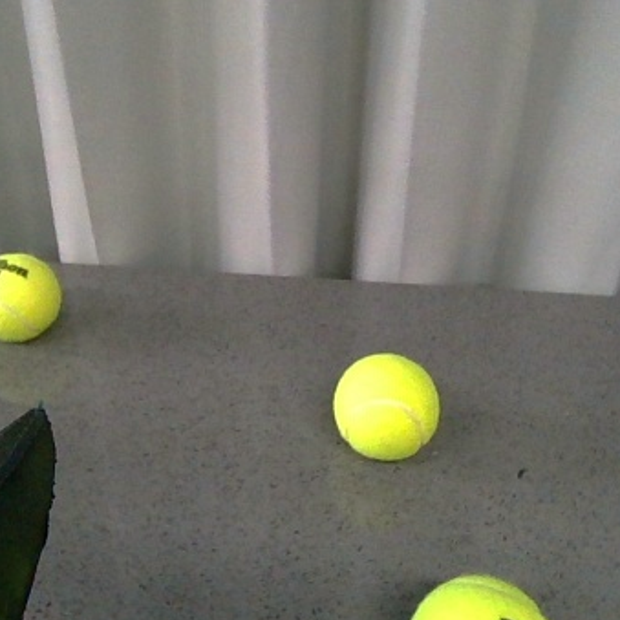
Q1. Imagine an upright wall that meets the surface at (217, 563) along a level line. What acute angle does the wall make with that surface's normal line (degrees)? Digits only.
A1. 0

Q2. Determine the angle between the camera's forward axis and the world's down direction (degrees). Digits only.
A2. 57

